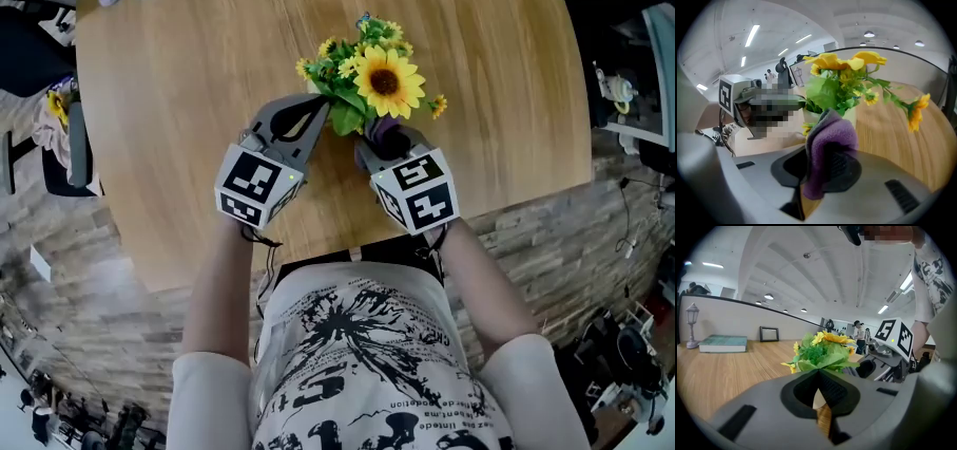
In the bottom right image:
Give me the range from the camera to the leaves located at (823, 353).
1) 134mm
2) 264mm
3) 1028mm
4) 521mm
1)
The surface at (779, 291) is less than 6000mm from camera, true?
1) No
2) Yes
2)
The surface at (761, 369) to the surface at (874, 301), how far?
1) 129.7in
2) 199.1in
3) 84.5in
2)
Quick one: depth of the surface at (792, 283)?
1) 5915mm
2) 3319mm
2)
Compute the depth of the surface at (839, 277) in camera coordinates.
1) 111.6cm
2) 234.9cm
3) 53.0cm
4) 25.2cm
2)
